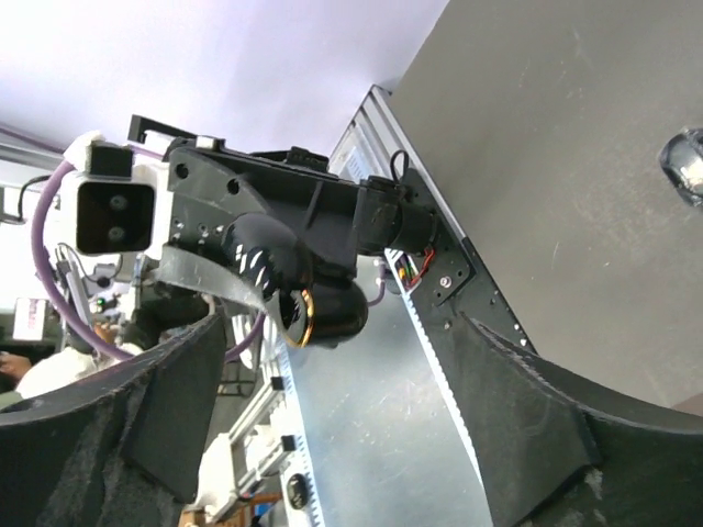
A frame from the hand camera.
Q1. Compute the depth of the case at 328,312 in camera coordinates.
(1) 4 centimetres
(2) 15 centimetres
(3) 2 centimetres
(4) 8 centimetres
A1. (2) 15 centimetres

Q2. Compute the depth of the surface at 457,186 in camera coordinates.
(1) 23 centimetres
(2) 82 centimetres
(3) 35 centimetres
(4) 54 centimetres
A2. (4) 54 centimetres

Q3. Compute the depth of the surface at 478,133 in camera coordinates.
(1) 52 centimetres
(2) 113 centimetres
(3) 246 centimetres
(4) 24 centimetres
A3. (1) 52 centimetres

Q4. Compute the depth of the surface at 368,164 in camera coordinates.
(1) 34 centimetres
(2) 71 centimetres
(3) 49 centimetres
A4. (2) 71 centimetres

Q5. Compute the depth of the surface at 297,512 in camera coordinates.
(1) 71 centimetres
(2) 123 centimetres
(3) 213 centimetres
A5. (1) 71 centimetres

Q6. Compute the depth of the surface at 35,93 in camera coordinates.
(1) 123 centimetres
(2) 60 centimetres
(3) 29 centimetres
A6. (2) 60 centimetres

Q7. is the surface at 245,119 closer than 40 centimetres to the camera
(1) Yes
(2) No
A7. (2) No

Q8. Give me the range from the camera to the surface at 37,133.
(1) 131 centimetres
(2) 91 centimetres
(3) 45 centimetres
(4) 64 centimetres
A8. (4) 64 centimetres

